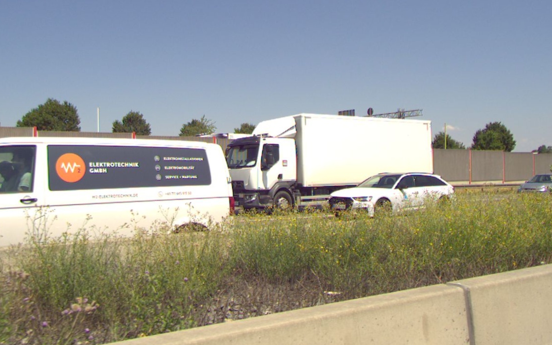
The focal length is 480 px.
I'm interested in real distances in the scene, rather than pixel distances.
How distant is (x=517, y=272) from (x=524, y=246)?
1.50m

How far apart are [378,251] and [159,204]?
3.55 m

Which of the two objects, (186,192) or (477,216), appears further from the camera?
(186,192)

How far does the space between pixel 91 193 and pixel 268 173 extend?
9.71 feet

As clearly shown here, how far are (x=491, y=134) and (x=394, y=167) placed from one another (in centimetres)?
7076

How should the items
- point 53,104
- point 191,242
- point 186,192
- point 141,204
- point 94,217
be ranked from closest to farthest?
point 191,242, point 94,217, point 141,204, point 186,192, point 53,104

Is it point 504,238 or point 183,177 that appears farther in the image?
point 183,177

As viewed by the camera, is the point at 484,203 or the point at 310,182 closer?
the point at 484,203

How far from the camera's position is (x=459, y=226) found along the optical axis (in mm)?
4412

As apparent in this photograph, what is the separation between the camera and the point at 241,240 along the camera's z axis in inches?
149

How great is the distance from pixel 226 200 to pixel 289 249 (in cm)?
384

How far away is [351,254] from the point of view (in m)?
4.08

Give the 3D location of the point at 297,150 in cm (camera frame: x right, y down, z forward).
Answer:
(74, -77, 1796)

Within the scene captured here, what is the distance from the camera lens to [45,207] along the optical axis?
18.8 ft

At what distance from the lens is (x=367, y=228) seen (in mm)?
4527

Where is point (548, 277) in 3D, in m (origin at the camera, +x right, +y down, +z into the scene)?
(1.80, 0.67, 3.53)

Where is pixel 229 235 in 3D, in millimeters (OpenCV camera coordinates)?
(-368, 472, 3749)

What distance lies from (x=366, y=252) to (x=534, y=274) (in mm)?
1255

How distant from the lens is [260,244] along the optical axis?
13.0 ft

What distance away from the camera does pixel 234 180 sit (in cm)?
747

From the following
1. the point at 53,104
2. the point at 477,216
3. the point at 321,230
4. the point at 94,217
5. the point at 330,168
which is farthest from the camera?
the point at 53,104

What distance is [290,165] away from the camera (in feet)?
57.9

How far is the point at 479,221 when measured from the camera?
14.4ft
